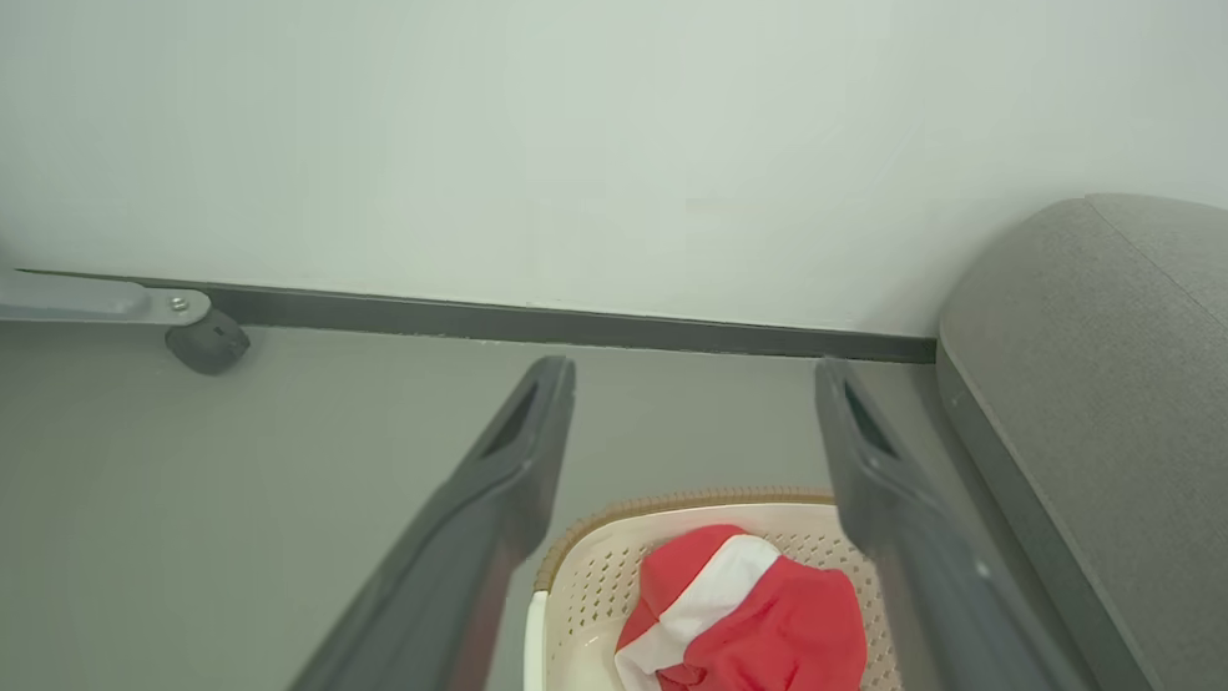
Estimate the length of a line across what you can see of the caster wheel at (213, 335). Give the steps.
Actual size: about 6.1 cm
Opposite edges: (183, 362), (232, 320)
Apparent size = sqrt((232 - 183)^2 + (362 - 320)^2) = 65 px
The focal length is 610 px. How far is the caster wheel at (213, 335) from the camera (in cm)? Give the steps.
Distance = focal length * actual size / apparent size = 610 * 6.1 / 65 = 57.2 cm
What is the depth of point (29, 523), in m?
0.44
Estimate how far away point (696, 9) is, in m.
0.48
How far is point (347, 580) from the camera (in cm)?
47.6
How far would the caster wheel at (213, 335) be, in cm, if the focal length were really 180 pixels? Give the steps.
Distance = focal length * actual size / apparent size = 180 * 6.1 / 65 = 16.9 cm
